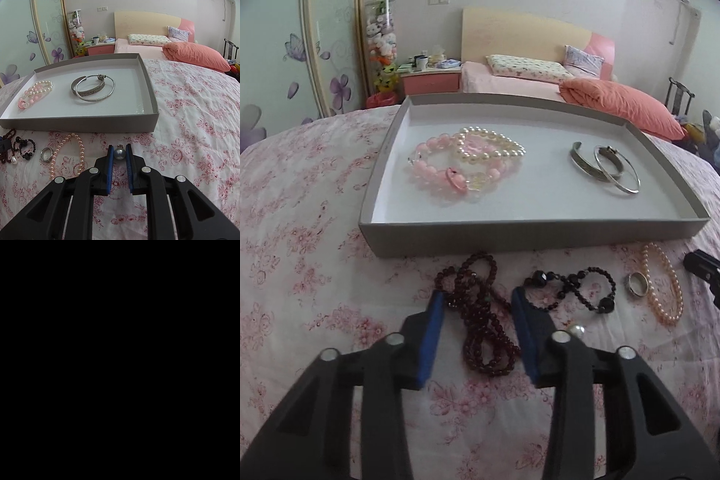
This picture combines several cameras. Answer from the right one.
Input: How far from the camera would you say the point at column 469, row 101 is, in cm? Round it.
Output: Close to 24 cm.
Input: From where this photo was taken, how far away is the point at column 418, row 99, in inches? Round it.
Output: It's about 9 in away.
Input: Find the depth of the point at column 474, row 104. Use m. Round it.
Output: The depth is 0.25 m.
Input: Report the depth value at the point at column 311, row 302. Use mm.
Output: Somewhere near 116 mm.
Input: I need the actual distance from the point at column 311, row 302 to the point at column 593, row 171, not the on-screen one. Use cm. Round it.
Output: Looks like 27 cm.
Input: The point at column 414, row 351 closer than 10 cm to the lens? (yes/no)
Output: Yes
